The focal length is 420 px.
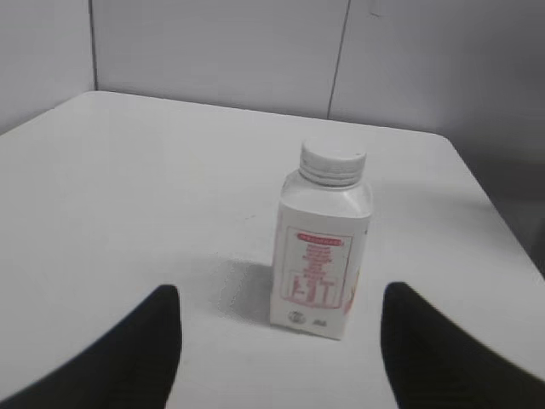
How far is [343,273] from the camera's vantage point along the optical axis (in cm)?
26.3

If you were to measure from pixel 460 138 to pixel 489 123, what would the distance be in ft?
0.154

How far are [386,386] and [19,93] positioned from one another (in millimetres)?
562

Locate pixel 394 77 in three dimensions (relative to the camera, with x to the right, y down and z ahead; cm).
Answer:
(19.3, -17.9, 66.4)

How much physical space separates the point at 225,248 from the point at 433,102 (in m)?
0.470

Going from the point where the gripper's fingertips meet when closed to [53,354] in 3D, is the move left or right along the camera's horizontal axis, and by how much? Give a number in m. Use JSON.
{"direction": "left", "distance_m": 0.137}

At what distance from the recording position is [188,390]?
24.6 cm

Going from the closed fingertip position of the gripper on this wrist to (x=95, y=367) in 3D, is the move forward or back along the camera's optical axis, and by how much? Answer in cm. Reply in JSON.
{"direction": "back", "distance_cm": 4.2}

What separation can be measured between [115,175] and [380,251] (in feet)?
0.959

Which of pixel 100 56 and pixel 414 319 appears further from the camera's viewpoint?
pixel 100 56

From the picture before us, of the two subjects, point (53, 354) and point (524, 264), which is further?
point (524, 264)

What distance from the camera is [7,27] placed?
20.62 inches

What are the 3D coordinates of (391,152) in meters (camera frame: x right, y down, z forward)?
(0.170, -0.054, 0.600)

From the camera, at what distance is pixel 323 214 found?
248mm

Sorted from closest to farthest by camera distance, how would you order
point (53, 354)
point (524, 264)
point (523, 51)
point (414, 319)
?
point (414, 319), point (53, 354), point (524, 264), point (523, 51)

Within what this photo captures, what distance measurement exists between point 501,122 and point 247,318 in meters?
0.574

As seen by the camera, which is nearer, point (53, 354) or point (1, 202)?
point (53, 354)

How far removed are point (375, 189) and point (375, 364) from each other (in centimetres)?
25.5

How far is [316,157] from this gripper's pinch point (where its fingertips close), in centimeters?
14.0

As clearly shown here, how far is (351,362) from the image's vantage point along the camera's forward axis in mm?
276

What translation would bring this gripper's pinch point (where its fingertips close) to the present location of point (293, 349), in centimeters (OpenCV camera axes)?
(1.1, 7.1, 16.0)

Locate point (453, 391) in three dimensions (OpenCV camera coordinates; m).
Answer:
(0.033, 0.037, 0.077)

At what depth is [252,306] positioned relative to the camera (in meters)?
0.311

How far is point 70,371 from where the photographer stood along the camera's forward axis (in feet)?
0.255

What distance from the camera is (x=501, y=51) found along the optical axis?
2.060ft

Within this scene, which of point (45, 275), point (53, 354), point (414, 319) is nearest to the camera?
point (414, 319)

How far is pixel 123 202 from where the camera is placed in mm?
417
